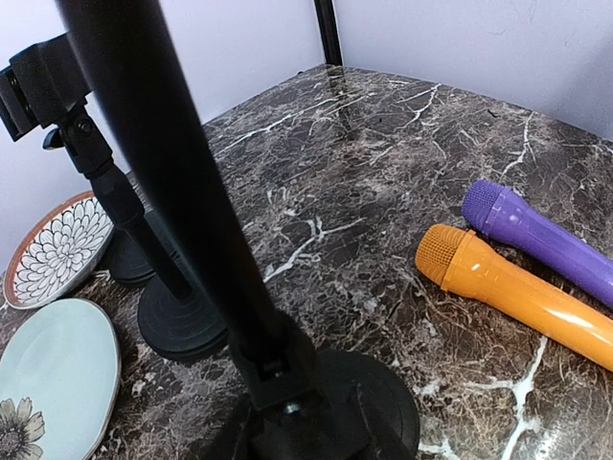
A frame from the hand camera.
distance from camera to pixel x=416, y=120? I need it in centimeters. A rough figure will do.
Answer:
It's roughly 43cm from the lens.
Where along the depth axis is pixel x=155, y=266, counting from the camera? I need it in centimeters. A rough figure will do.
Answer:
It's about 23cm away.
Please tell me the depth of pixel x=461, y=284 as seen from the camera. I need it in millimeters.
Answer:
Pixel x=461, y=284 sits about 208mm away.
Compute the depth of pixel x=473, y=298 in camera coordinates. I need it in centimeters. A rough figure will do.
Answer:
Somewhere near 21cm.
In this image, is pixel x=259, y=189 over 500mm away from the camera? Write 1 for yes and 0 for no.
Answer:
0
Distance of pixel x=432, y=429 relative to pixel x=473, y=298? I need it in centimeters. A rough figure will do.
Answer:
approx 10cm
